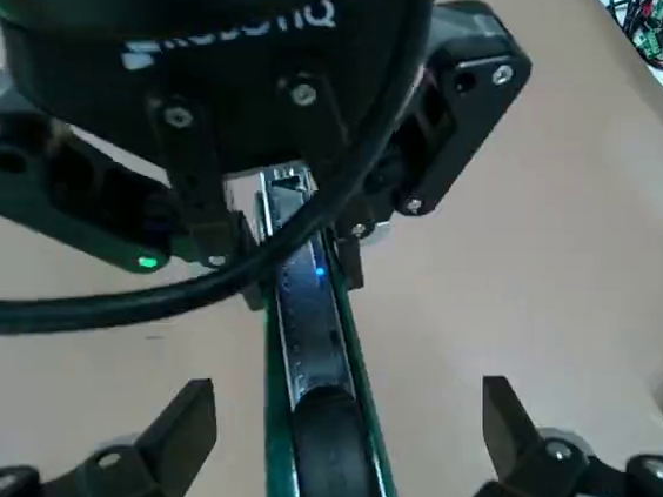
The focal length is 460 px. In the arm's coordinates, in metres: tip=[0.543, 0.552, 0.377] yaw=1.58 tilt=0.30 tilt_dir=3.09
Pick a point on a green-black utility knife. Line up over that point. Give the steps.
Green-black utility knife: at (312, 330)
Spot straight below the gripper: (352, 379)
Offset right in the picture ≈ -0.013 m
Offset up in the picture ≈ 0.018 m
Picture right, in the arm's axes = (cos(yaw), sin(yaw)) = (cos(1.58), sin(1.58)) = (-0.009, 1.000)
Picture up, in the arm's axes = (-sin(yaw), cos(yaw)) = (-1.000, -0.009)
Move = offset right × picture right + offset up × picture up = -0.013 × (-0.009, 1.000) + 0.018 × (-1.000, -0.009) = (-0.018, -0.013) m
Goal = tip + move = (0.543, 0.552) + (-0.018, -0.013) = (0.525, 0.539) m
Distance to move = √((-0.018)² + (-0.013)²) = 0.022 m
Lined up to begin with (within 0.02 m)? 0.022 ≥ 0.02, so no
